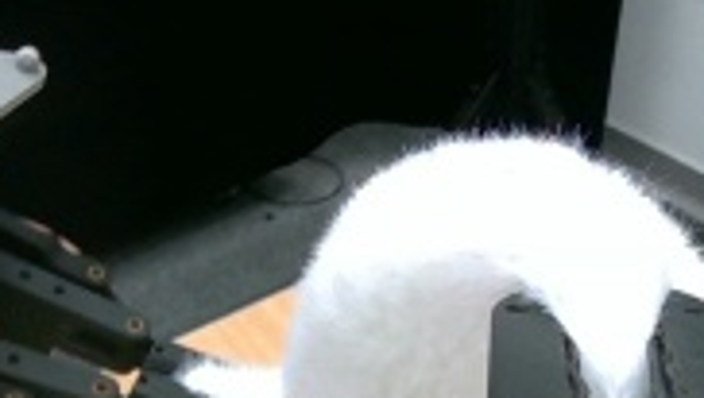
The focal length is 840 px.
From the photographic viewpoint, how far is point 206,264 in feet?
5.603

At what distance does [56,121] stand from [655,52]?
42.97 inches

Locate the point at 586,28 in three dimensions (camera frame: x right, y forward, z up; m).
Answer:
(0.422, 1.509, 0.309)

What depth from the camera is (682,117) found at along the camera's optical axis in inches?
64.42

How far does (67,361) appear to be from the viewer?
0.845ft

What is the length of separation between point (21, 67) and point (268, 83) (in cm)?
143.0

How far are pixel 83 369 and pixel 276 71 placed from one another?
56.30 inches

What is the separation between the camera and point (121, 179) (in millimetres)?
1603

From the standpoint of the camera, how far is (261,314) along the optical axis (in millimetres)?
579

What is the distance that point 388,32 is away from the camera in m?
1.727

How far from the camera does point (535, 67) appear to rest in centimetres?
150.9

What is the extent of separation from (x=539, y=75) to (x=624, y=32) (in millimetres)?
312

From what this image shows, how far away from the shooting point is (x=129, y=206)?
5.355ft

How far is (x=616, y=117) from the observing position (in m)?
1.798

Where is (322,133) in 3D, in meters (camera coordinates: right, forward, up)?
(-0.050, 1.774, 0.130)

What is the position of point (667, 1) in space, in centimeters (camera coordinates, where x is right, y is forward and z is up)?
(60.2, 157.8, 38.3)
